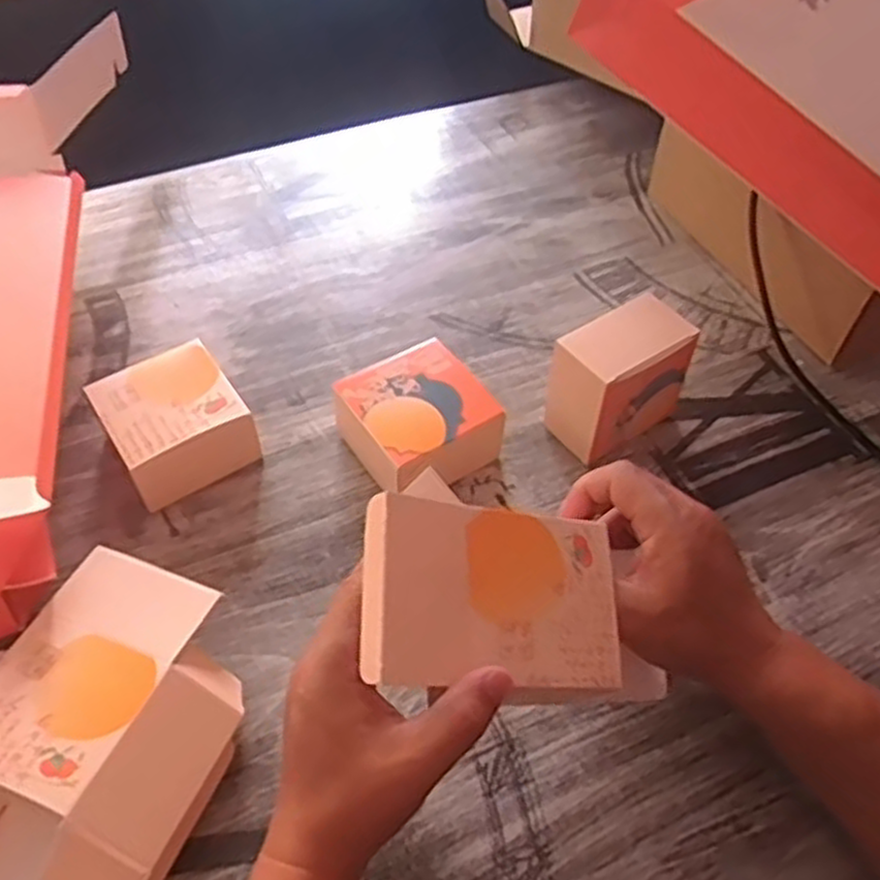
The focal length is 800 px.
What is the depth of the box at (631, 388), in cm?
56.3
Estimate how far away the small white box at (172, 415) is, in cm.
55.8
